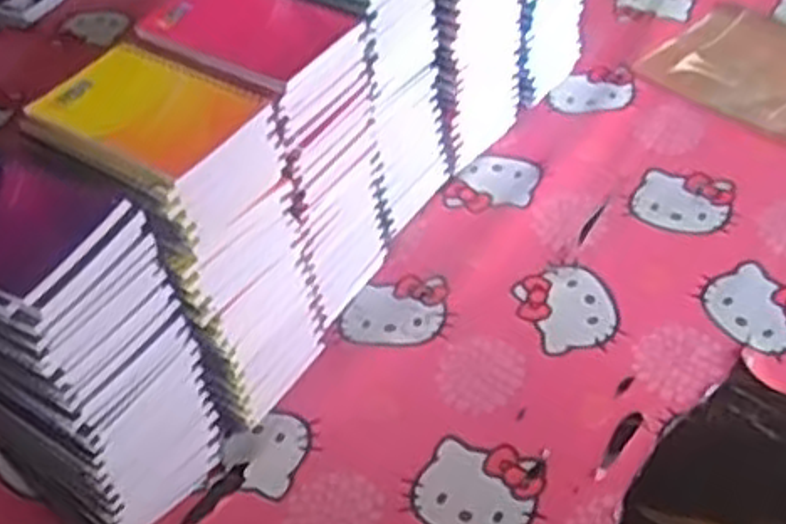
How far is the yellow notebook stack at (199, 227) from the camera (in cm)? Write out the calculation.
Endpoints: (100, 54), (314, 361)
Real size: about 24.7 cm
Size in pixels = sqrt((314 - 100)^2 + (361 - 54)^2) = 374 px
Focal length: about 1030 px
Distance from the camera = focal length * real size / size in pixels = 1030 * 24.7 / 374 = 68.0 cm
